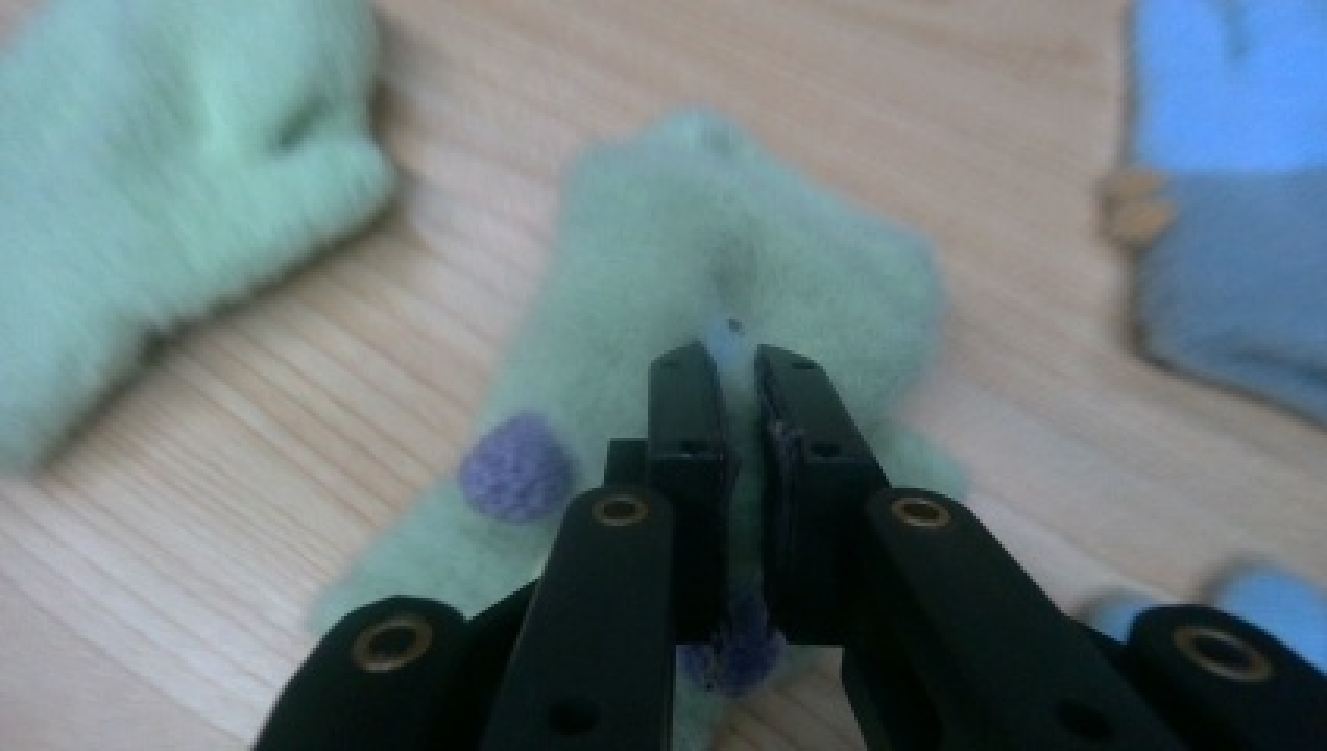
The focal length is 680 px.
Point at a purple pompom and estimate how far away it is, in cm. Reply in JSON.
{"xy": [517, 461], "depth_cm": 8.9}
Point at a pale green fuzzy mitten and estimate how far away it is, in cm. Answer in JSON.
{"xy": [195, 164], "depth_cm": 12.3}
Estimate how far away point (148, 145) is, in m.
0.122
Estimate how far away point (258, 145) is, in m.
0.126
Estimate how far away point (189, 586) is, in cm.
11.5
